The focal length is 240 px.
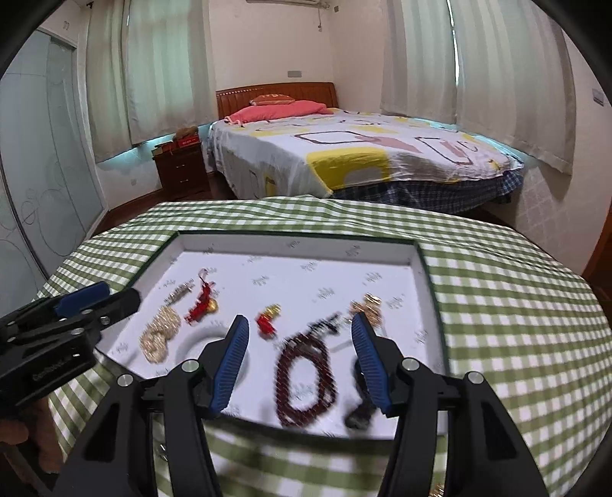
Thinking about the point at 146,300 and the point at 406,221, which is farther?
the point at 406,221

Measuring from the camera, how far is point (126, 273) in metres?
0.30

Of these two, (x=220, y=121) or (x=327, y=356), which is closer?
(x=327, y=356)

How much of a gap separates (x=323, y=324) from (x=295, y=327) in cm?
2.9

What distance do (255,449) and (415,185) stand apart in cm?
67.6

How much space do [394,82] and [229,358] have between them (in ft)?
7.12

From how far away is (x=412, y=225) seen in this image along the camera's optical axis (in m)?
0.38

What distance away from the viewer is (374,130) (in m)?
0.80

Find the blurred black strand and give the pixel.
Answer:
(325, 323)

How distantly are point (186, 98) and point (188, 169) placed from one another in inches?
30.01

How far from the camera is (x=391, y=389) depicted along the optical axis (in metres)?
0.06

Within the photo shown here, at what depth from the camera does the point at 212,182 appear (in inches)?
83.97

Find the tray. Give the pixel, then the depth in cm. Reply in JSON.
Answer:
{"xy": [417, 264], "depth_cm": 23.8}

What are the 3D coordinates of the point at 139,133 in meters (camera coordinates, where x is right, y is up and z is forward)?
(-1.491, 1.201, 1.568)

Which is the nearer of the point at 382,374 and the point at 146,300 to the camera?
the point at 382,374

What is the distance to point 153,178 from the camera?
6.541 feet

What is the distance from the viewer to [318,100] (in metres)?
2.21

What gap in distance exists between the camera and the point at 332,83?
2.16 m

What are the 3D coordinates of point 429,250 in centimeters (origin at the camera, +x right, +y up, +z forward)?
(17.3, 1.6, 27.6)
